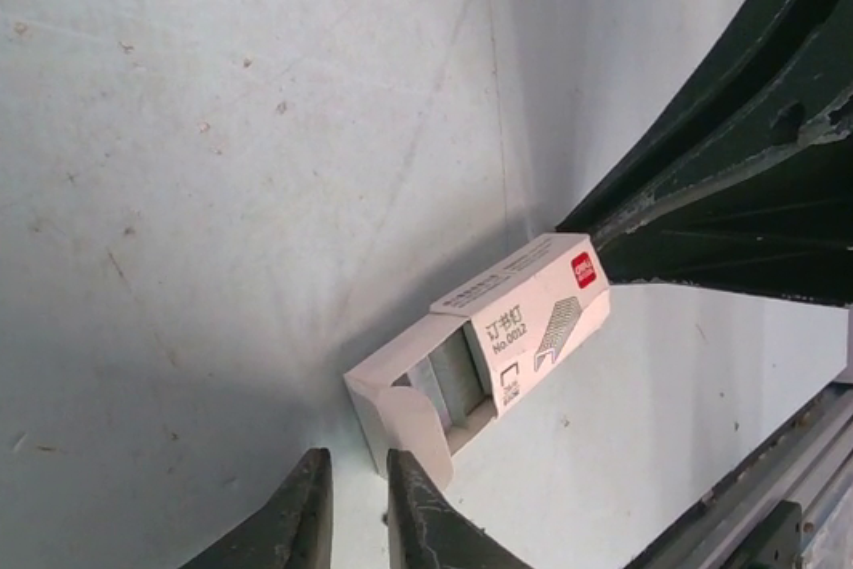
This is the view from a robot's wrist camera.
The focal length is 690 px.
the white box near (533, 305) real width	3 cm.
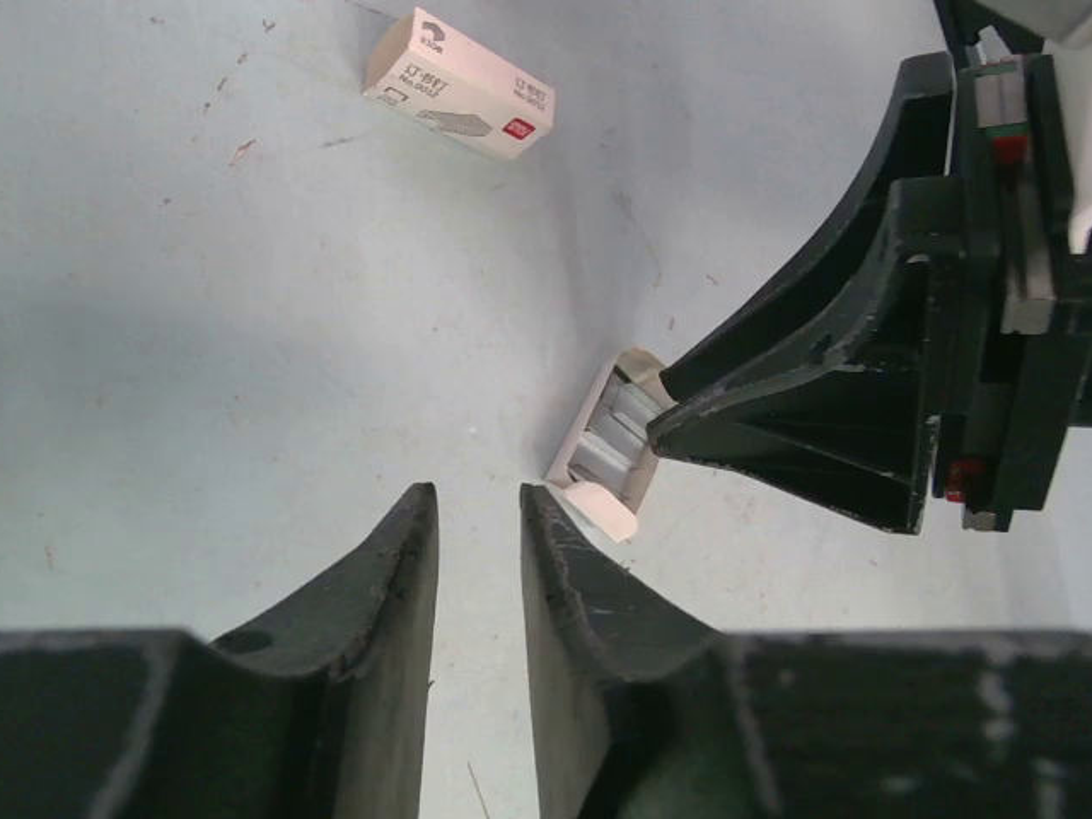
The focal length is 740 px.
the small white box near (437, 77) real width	3 cm.
